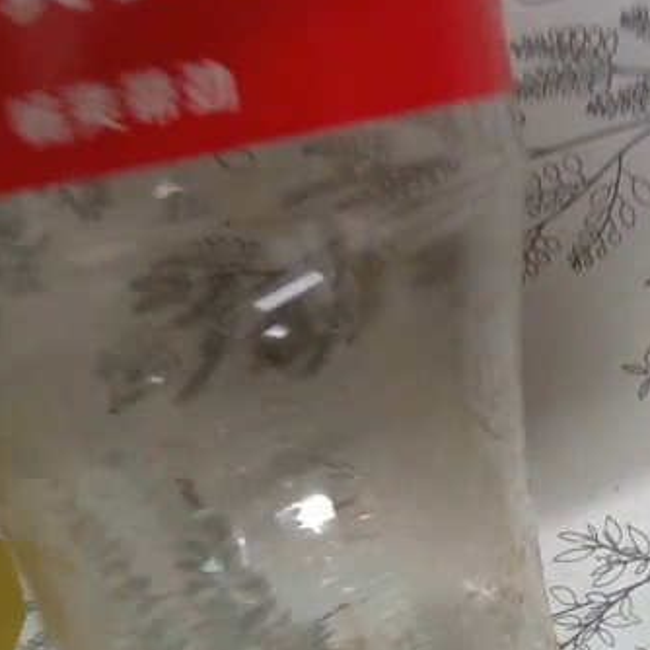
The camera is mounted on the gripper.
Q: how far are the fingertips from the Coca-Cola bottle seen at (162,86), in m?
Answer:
About 0.068 m from the Coca-Cola bottle seen at (162,86).
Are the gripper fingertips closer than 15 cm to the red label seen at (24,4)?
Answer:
Yes.
